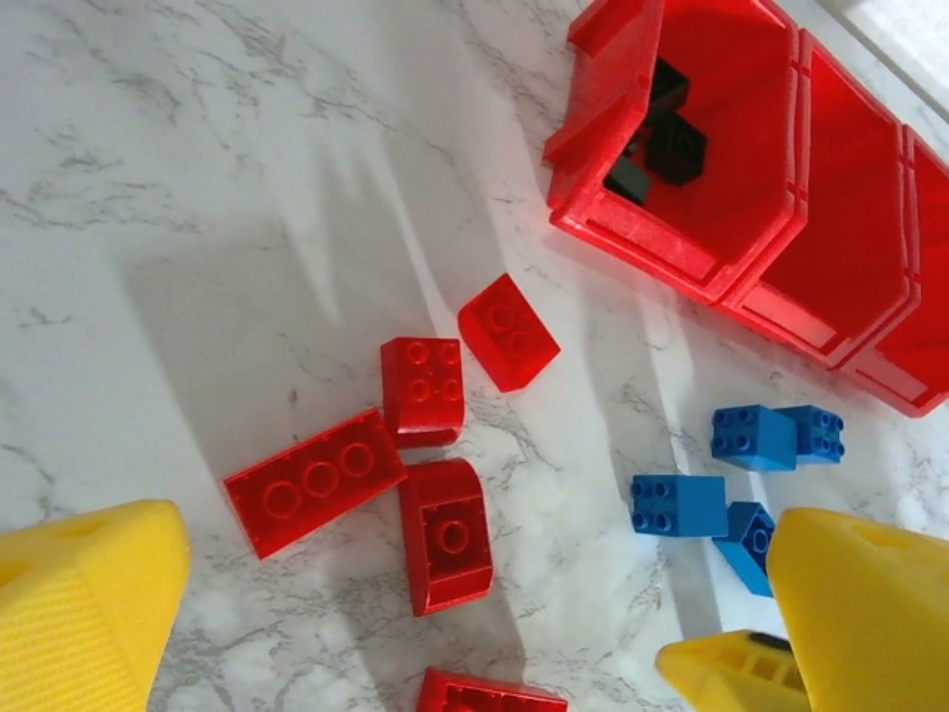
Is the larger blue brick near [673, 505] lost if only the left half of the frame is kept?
Yes.
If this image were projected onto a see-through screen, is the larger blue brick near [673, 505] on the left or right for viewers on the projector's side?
Right.
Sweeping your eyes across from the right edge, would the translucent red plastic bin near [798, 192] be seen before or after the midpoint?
Before.
